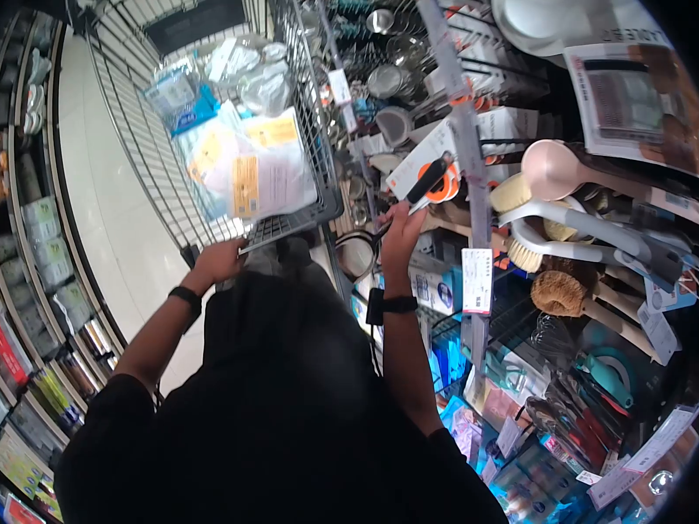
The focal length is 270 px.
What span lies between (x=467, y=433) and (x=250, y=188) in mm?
914

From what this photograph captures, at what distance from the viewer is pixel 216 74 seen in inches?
19.61

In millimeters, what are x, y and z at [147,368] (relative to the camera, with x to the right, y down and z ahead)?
(-292, 155, 287)

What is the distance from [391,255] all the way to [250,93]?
548mm

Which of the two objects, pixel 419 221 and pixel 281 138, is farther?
pixel 281 138

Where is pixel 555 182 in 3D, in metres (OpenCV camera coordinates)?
(0.275, -0.106, 0.265)

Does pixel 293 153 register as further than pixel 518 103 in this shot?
Yes

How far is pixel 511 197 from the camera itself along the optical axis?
25.5 cm

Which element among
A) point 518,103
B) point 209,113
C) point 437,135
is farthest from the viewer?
point 209,113

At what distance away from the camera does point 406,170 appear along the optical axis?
415mm

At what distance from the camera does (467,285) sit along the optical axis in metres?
0.34

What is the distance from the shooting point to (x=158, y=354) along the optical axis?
31.0cm

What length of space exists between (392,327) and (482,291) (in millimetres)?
172

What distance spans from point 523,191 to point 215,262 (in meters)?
0.51

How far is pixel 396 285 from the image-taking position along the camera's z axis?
449 mm

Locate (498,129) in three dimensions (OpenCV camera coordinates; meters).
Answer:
(0.237, -0.206, 0.335)

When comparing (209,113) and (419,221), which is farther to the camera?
(209,113)

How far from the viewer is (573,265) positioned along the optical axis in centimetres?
27.5

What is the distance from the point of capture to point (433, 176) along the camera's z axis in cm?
36.9

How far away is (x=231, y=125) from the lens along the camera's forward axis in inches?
24.25

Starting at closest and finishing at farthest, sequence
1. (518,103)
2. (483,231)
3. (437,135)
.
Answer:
(483,231) < (437,135) < (518,103)

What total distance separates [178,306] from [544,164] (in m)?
0.58

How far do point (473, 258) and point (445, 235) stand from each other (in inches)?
21.77
